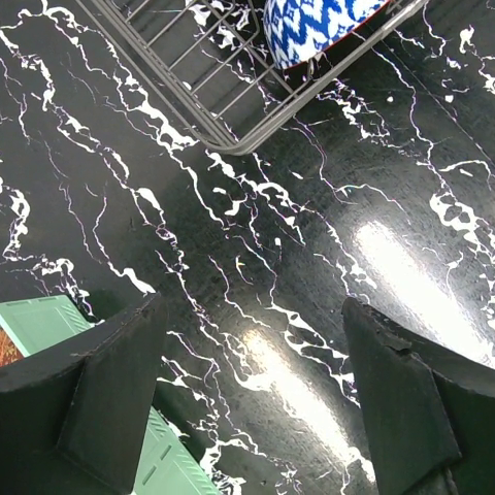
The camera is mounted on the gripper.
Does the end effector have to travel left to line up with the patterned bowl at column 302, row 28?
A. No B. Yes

A.

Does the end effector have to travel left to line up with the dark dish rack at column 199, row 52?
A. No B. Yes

B.

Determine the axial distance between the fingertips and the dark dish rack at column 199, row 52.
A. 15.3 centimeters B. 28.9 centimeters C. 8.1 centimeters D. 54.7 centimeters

B.

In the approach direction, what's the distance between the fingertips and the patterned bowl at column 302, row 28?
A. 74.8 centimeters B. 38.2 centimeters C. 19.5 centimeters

C.

